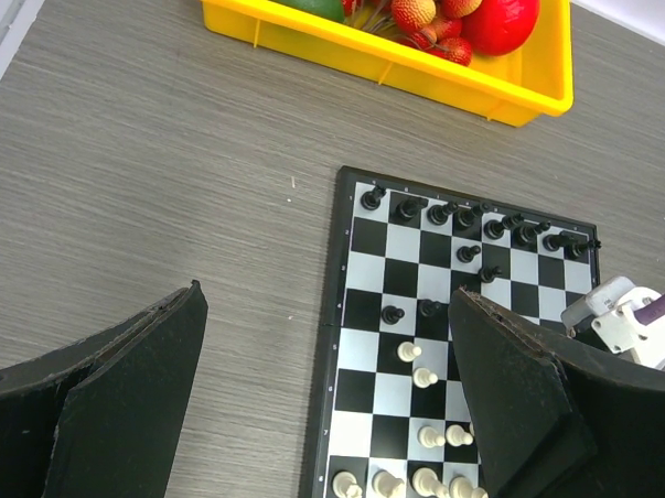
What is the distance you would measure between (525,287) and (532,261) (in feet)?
0.089

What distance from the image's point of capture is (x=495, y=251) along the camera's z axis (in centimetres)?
39.9

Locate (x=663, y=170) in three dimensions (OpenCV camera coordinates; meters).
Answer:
(0.402, -0.096, 0.513)

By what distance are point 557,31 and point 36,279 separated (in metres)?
0.526

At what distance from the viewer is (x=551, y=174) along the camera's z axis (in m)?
0.463

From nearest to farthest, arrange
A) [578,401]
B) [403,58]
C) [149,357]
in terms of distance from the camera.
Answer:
1. [578,401]
2. [149,357]
3. [403,58]

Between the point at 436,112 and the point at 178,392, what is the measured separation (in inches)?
15.59

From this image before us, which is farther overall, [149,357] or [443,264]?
[443,264]

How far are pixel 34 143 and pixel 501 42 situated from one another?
43.8 centimetres

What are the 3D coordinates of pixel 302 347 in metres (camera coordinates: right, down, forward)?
(-0.024, 0.079, 0.348)

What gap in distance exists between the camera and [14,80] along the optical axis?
0.340 m

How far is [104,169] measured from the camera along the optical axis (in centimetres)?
34.1

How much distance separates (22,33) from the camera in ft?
1.153

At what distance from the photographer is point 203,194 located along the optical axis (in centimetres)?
35.7

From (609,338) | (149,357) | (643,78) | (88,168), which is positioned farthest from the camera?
(643,78)

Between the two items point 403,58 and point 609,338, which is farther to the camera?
point 403,58

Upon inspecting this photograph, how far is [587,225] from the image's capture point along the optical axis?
438 mm

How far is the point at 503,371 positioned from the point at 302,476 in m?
0.264

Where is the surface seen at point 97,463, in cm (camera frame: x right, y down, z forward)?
(-4.3, 4.0, 8.0)

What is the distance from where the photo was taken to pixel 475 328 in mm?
123

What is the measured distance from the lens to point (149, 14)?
0.384 m

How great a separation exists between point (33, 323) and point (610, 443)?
0.346 metres

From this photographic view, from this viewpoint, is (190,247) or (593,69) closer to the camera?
(190,247)
